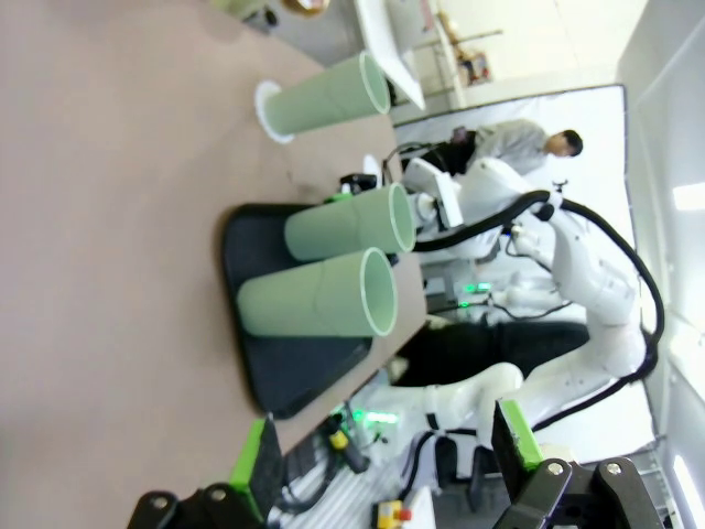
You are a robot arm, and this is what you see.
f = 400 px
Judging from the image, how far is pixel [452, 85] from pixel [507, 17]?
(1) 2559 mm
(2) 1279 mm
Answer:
2
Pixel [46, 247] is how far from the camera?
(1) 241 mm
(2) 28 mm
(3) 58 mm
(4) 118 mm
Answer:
1
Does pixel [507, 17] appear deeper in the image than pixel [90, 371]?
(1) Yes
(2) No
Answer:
1
